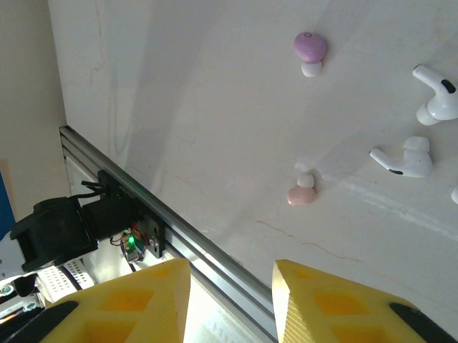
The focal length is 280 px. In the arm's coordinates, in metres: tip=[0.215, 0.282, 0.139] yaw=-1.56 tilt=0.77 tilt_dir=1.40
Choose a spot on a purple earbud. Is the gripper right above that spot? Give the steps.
Purple earbud: pixel (310, 46)
Where the gripper would land: (367, 176)
Error right in the picture ≈ -0.042 m
Error up in the picture ≈ 0.078 m
Picture right, in the arm's axes = (cos(yaw), sin(yaw)) = (cos(-1.56), sin(-1.56)) = (0.011, -1.000)
Picture up, in the arm's axes = (-sin(yaw), cos(yaw)) = (1.000, 0.011)
Move = error right · picture right + error up · picture up = -0.042 · (0.011, -1.000) + 0.078 · (1.000, 0.011) = (0.078, 0.043) m
New position = tip + move = (0.215, 0.282) + (0.078, 0.043) = (0.293, 0.325) m
Length of the move = √(0.078² + 0.043²) = 0.089 m
Lined up (within 0.02 m)? 0.089 ≥ 0.02, so no
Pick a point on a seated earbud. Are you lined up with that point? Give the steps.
Seated earbud: pixel (441, 108)
Where the gripper would land: (367, 176)
Error right in the picture ≈ 0.032 m
Error up in the picture ≈ 0.047 m
Picture right, in the arm's axes = (cos(yaw), sin(yaw)) = (cos(-1.56), sin(-1.56)) = (0.011, -1.000)
Picture up, in the arm's axes = (-sin(yaw), cos(yaw)) = (1.000, 0.011)
Move = error right · picture right + error up · picture up = 0.032 · (0.011, -1.000) + 0.047 · (1.000, 0.011) = (0.047, -0.031) m
New position = tip + move = (0.215, 0.282) + (0.047, -0.031) = (0.262, 0.251) m
Length of the move = √(0.047² + (-0.031)²) = 0.056 m
Lined up (within 0.02 m)? 0.056 ≥ 0.02, so no
